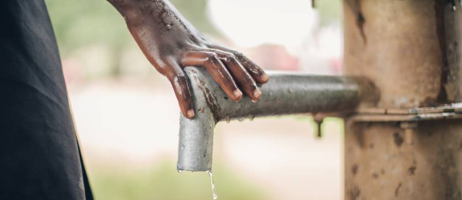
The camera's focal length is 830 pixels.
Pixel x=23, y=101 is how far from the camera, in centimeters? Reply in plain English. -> 116.5 cm or so.
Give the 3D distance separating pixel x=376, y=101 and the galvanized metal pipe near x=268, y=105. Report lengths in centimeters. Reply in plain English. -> They're about 28.4 cm apart.
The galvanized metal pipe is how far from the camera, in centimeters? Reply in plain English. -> The depth is 111.5 cm.
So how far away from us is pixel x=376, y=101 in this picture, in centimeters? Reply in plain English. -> Approximately 133.3 cm.
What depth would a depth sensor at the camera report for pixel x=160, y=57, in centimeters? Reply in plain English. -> Roughly 110.6 cm from the viewpoint.
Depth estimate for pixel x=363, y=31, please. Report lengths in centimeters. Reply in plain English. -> Close to 135.4 cm.
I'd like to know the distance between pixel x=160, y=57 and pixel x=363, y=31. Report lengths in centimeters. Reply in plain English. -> Roughly 40.1 cm in a straight line.
